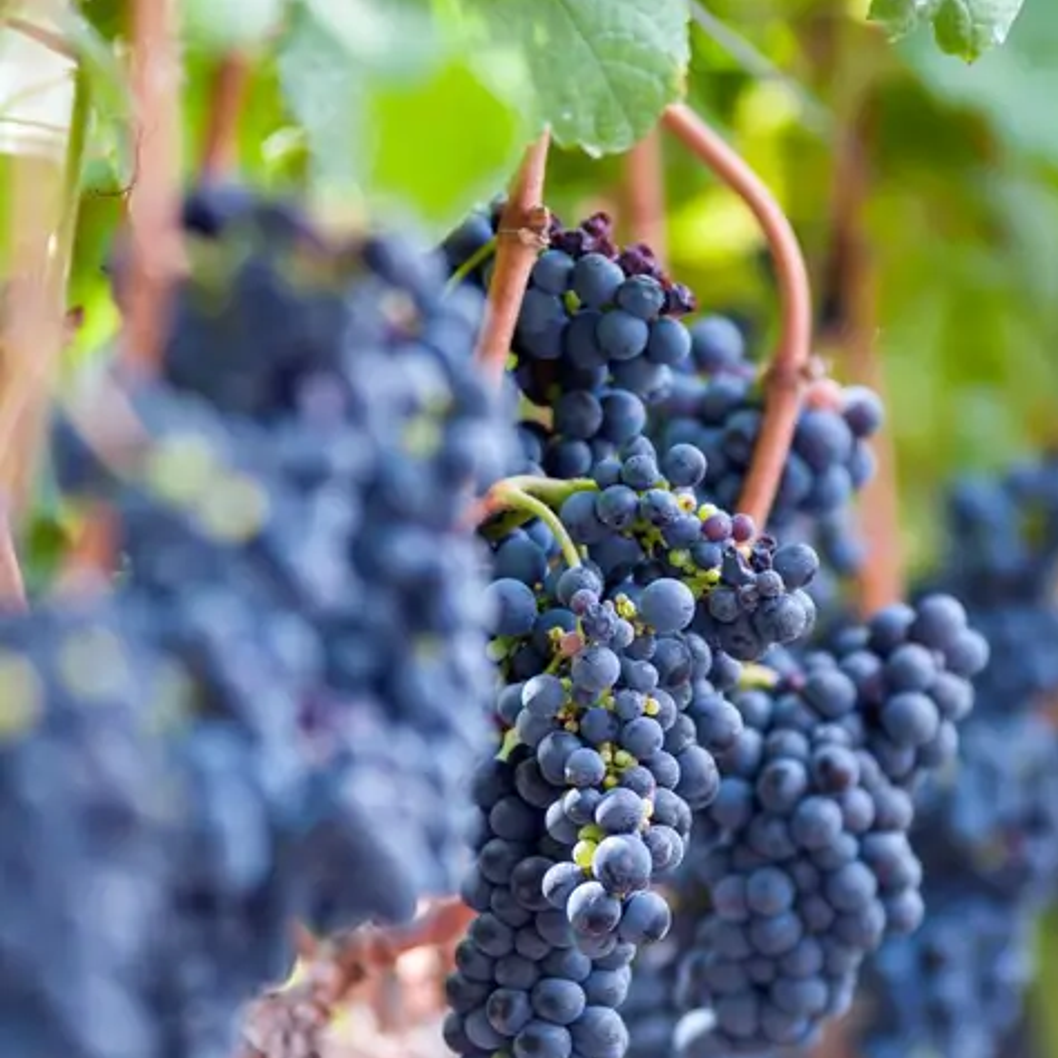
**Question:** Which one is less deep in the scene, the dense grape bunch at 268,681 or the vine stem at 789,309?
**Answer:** dense grape bunch

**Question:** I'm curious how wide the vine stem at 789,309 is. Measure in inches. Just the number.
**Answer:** 0.3

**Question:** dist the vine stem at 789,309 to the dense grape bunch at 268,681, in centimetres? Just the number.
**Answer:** 24.4

